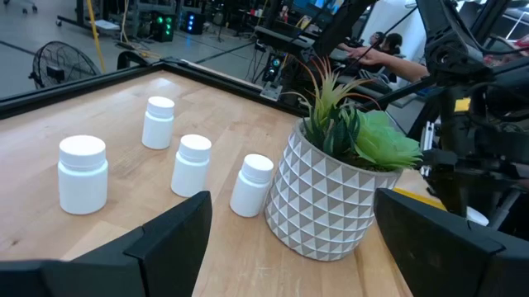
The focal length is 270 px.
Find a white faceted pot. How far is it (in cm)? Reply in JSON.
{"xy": [318, 206], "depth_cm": 27.3}
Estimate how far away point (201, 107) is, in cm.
58.7
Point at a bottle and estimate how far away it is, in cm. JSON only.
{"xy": [83, 164], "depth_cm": 23.8}
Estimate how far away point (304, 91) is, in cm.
77.9
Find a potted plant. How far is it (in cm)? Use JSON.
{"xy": [348, 155], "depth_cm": 26.0}
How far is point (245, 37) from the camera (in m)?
5.000
